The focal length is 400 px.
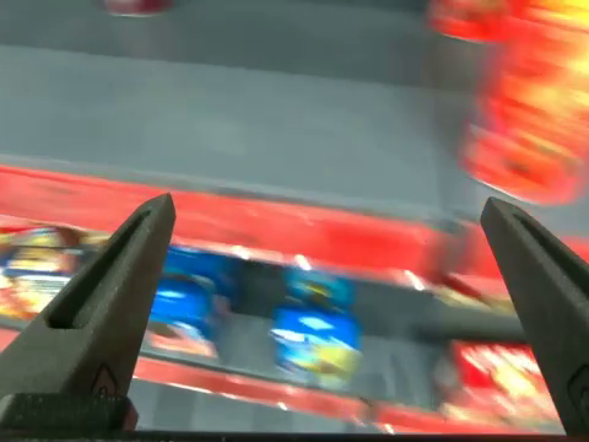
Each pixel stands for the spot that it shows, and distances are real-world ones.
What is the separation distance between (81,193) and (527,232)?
282mm

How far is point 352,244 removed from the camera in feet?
0.878

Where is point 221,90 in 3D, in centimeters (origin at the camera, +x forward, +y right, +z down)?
(33.9, -6.1, -11.1)

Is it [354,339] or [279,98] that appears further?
[354,339]

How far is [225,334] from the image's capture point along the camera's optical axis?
598mm

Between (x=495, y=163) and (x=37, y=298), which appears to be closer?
(x=495, y=163)

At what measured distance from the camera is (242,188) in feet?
0.887

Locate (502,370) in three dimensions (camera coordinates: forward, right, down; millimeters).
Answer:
(471, 251, 180)

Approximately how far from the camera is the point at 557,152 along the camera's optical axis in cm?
23.4

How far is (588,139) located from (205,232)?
0.248 meters

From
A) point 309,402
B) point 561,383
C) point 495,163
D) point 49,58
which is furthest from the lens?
point 309,402

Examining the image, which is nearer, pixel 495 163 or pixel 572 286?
pixel 572 286

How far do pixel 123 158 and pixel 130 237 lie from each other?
0.694 ft

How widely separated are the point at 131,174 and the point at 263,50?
18.0 cm

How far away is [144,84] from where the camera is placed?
0.347m

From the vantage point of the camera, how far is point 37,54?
0.381 metres

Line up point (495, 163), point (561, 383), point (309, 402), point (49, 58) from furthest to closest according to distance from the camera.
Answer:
point (309, 402) → point (49, 58) → point (495, 163) → point (561, 383)

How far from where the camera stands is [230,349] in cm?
58.5

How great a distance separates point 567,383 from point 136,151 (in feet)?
0.939

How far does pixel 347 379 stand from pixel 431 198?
0.388 metres

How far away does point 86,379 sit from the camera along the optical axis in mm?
71

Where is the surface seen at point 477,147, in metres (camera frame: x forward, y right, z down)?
(0.260, 0.122, -0.048)

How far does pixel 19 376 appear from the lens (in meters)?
0.065
